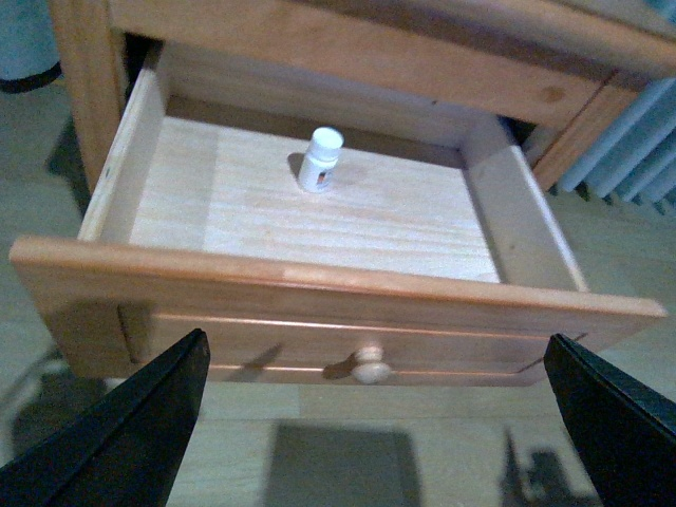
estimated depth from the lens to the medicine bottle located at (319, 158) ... 37 cm
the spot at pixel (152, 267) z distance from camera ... 19 cm
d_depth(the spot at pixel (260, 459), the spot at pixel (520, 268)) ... 12 cm
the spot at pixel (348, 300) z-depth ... 23 cm
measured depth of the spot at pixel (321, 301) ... 22 cm
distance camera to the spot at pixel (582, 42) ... 30 cm
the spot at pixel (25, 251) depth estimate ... 18 cm
